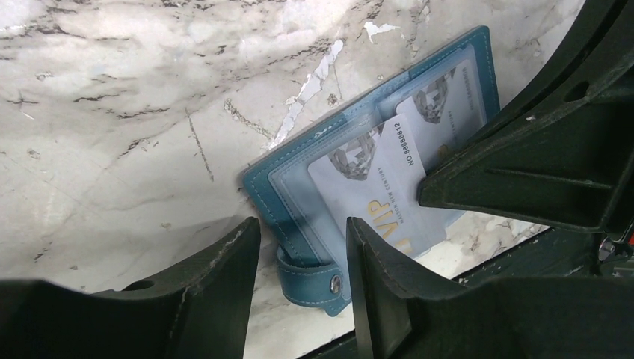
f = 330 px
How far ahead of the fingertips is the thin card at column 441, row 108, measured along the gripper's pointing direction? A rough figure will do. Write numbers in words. sixty-four millimetres
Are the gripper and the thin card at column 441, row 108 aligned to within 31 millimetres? no
